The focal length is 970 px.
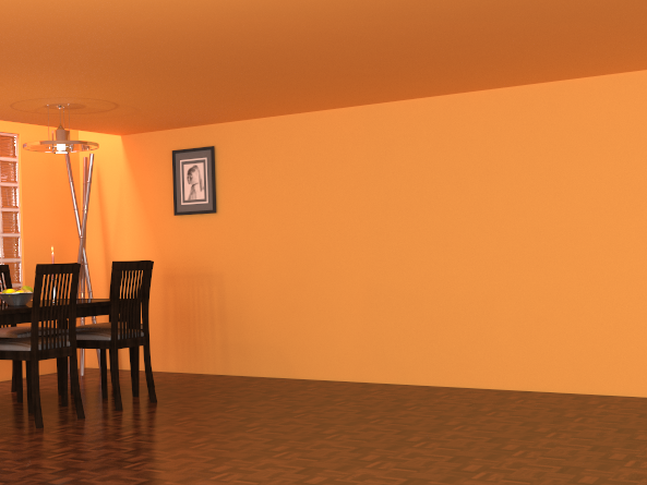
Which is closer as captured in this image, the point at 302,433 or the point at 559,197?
the point at 302,433

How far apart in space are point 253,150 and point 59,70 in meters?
2.06

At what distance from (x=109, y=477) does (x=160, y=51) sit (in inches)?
72.6

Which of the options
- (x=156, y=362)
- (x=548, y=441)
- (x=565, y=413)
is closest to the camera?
(x=548, y=441)

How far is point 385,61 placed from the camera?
15.3 ft

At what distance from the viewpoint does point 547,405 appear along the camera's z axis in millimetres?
4978

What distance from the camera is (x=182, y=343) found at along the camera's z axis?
6.72 metres

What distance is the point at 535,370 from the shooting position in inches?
216

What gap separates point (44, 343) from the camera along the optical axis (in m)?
4.71

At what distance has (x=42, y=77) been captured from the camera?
184 inches

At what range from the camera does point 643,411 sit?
476 centimetres

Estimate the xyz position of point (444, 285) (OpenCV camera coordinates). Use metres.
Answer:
(0.71, 0.25, 5.75)

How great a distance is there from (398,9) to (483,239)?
2239 mm

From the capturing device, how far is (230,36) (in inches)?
157

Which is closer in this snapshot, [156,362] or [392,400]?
[392,400]

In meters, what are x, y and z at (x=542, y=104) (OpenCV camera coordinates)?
(1.21, -0.76, 5.46)

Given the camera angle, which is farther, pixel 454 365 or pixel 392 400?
pixel 454 365

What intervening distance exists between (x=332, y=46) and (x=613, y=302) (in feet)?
7.10

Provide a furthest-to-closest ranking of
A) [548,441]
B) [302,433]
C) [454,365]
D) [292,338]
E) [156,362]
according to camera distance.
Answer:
[156,362]
[292,338]
[454,365]
[302,433]
[548,441]

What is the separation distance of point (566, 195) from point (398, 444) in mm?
1998

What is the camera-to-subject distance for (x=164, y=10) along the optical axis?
11.5ft

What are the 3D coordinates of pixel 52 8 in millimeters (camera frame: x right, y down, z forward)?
(-964, -837, 3410)

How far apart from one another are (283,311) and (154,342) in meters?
1.12
